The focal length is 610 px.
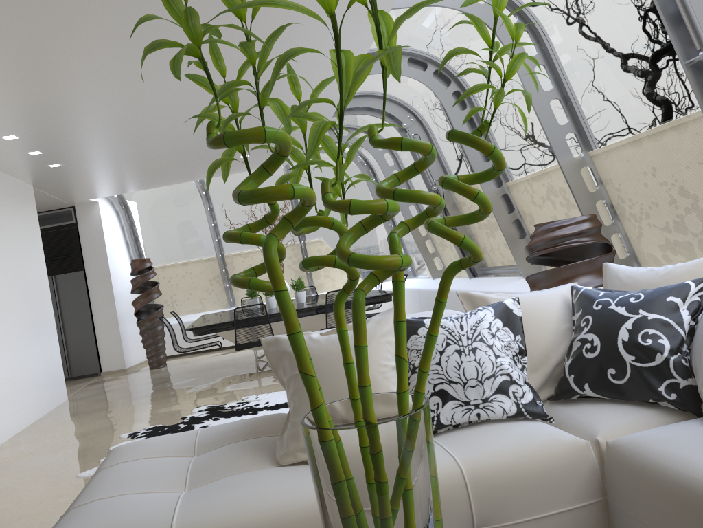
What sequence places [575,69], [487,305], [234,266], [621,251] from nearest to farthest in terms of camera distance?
[487,305], [575,69], [621,251], [234,266]

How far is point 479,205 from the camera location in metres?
0.83

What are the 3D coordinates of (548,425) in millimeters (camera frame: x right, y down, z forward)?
(713, 581, 2198)

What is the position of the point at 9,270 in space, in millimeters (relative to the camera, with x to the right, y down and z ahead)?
(-3853, 73, 6854)

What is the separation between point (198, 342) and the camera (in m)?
11.2

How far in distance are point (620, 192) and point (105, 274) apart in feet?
27.5

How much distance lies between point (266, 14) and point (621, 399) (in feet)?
10.6

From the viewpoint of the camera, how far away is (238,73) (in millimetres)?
1066

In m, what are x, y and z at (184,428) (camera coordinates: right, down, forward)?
(-1.43, 1.41, 5.21)

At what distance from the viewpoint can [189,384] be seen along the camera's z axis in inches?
303

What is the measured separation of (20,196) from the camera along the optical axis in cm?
762

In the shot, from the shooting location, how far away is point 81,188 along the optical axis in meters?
8.91

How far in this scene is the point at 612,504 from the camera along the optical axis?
1993 millimetres

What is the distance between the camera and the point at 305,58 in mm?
5020

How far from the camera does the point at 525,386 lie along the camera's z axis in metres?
2.33

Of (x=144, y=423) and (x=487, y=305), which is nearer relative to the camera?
(x=487, y=305)

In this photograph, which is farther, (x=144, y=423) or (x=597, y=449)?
(x=144, y=423)

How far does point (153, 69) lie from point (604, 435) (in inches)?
163

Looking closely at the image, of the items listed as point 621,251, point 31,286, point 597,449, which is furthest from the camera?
point 31,286

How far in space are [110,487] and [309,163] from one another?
5.78ft

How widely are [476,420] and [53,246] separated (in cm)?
977

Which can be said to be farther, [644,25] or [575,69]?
[575,69]

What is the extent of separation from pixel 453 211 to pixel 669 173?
378 cm
